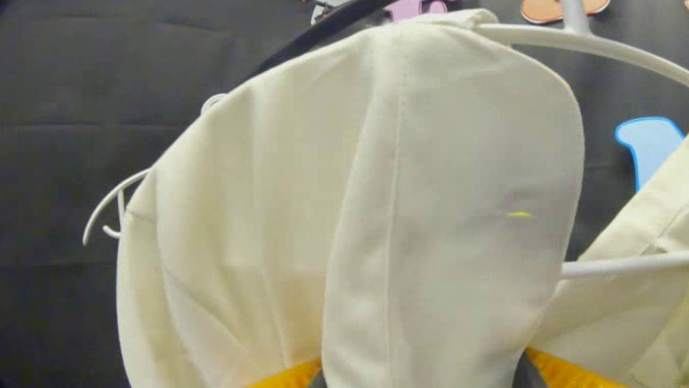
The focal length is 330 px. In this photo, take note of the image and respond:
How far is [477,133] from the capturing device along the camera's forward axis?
0.089m

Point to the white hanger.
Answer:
[627, 56]

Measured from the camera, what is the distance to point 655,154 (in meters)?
0.385

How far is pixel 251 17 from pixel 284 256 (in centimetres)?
133.9

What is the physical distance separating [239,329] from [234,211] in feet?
0.193

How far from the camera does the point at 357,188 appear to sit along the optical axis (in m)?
0.094

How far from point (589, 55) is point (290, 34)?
1109mm

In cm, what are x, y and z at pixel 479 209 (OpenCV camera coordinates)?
(4.0, 0.5, 9.1)

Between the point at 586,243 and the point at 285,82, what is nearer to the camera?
the point at 285,82

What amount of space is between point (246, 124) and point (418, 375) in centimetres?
12.0

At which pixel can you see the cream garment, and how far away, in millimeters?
[383,253], 91 millimeters

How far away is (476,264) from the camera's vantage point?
9.3cm

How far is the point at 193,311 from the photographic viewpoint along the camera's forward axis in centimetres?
12.6

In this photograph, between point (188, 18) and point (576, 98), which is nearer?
point (576, 98)

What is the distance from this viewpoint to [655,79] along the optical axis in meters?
0.396

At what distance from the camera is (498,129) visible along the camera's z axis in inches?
3.51

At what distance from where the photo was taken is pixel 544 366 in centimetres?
8.8

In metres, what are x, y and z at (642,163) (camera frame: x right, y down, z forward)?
(0.537, -0.070, 0.406)

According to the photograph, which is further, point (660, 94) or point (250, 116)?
point (660, 94)
